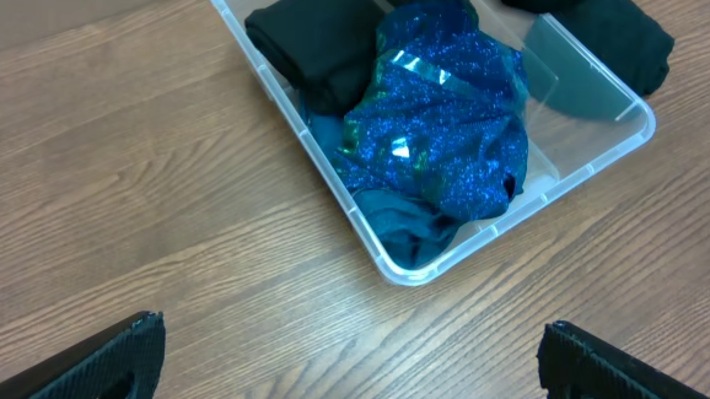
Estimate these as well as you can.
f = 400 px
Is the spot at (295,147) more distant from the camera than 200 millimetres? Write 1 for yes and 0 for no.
1
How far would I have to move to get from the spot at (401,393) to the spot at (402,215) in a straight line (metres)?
0.180 metres
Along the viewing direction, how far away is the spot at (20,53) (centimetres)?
53.0 centimetres
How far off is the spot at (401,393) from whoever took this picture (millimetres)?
380 millimetres
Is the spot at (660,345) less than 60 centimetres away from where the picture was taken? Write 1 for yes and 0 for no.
1
